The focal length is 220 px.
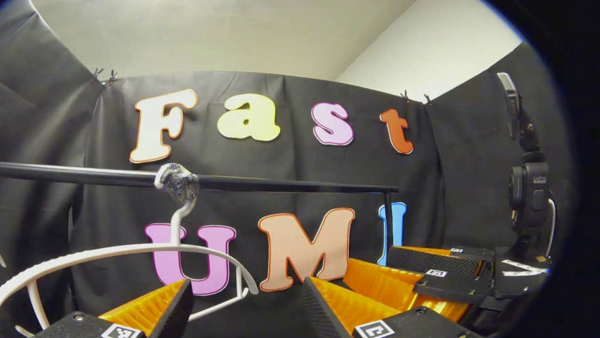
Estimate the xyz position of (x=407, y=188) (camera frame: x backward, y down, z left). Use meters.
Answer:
(-0.806, 0.081, -0.442)

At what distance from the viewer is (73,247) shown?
37.3cm

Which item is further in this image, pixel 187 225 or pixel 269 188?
pixel 187 225

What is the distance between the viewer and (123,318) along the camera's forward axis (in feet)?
0.183

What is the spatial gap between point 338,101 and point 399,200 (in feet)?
1.638

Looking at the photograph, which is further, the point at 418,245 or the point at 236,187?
the point at 418,245

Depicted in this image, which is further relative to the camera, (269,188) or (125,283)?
(125,283)

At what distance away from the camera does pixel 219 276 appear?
508 mm

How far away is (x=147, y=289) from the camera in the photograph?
428 millimetres

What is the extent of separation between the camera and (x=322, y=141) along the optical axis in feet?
2.410

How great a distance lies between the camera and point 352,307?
0.336 ft

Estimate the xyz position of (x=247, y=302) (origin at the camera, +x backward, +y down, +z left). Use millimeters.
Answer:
(-491, 424, 123)

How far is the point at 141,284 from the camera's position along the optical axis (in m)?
0.427

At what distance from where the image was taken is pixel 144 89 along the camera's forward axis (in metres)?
0.641

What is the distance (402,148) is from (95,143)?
3.983ft

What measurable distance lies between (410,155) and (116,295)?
4.143 ft

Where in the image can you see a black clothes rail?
(82, 175)

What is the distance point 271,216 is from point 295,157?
220mm
